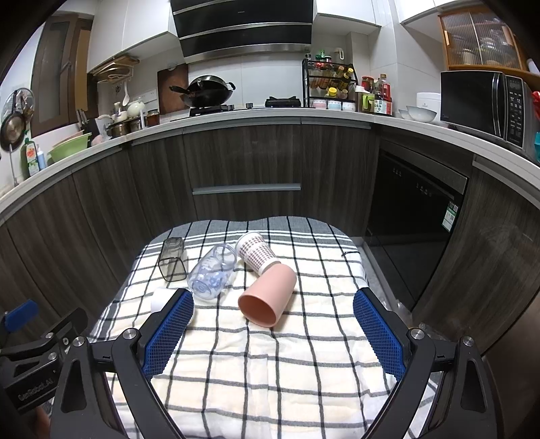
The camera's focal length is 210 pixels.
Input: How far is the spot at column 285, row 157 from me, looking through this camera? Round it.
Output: 39 in or so.
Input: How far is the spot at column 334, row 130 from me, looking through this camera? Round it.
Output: 35 in or so.
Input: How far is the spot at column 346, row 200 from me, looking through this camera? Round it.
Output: 43 in or so.
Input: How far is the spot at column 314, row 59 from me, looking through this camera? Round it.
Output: 40 in or so.
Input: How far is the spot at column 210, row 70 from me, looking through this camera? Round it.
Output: 45 in or so.
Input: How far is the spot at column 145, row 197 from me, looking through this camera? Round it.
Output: 43 in or so.
